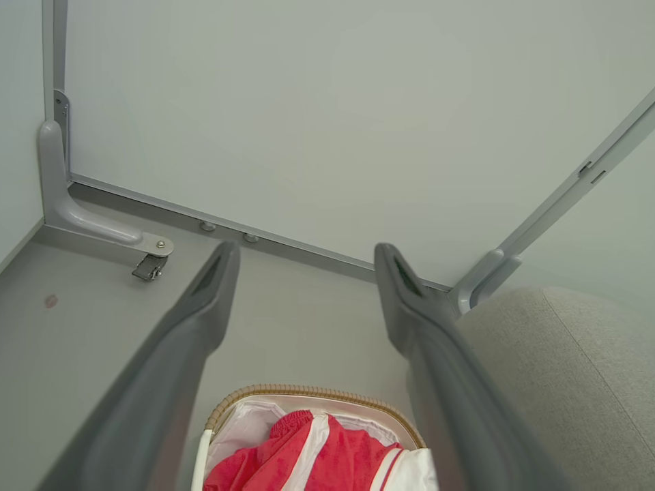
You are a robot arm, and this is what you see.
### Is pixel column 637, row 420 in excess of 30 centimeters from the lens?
yes

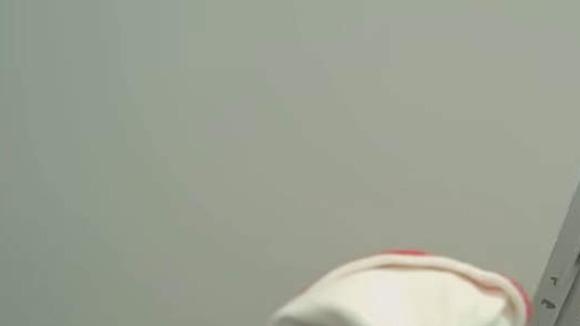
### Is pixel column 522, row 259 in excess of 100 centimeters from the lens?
no

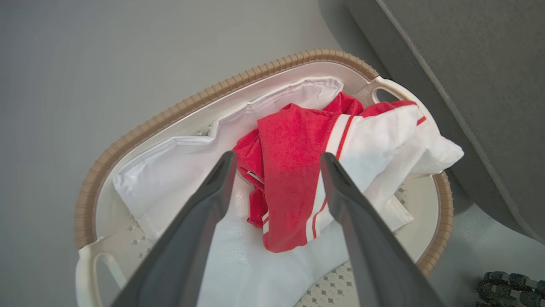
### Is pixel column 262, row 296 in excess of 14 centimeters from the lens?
yes

